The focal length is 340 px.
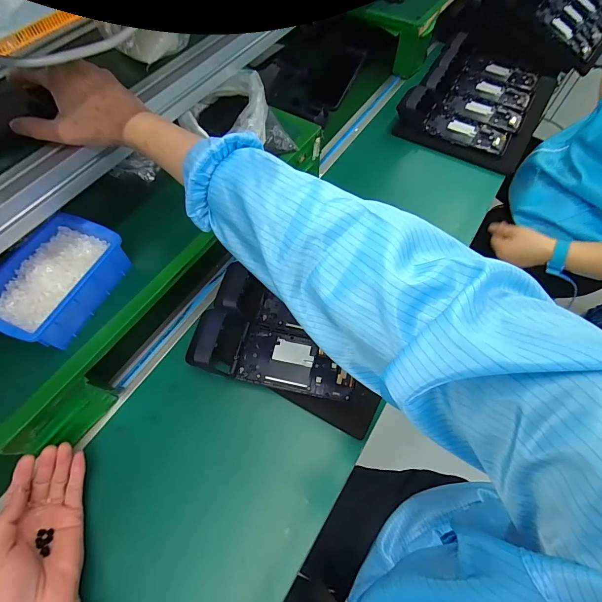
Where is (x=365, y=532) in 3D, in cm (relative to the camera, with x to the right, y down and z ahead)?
(9.9, 35.3, 51.8)

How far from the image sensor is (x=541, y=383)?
0.171m

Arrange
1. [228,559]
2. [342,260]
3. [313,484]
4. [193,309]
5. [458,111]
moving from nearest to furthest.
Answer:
[342,260], [228,559], [313,484], [193,309], [458,111]

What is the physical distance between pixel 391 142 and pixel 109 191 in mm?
525

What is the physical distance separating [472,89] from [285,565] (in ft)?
2.963

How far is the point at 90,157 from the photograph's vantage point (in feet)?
1.273

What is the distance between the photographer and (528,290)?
0.230 meters

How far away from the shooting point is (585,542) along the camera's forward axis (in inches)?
5.92

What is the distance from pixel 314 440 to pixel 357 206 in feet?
1.209

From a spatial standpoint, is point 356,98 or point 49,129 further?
point 356,98

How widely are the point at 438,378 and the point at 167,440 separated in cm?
37.2

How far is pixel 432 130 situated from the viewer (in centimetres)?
65.7

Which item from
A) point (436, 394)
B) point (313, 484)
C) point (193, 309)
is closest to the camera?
point (436, 394)

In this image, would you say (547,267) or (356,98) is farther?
(356,98)

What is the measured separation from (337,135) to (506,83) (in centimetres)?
37.8

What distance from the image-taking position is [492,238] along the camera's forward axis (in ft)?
2.238

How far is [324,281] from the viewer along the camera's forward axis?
0.266 meters

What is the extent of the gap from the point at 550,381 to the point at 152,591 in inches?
17.25

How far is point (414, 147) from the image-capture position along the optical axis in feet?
2.211

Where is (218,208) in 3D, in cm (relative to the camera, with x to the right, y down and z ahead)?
(-7.8, -8.8, 32.2)

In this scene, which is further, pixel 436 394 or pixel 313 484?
pixel 313 484

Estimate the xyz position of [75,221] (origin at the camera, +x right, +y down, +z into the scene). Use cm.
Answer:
(-27.3, -9.7, 41.2)

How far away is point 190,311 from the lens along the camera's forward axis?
52.4 centimetres
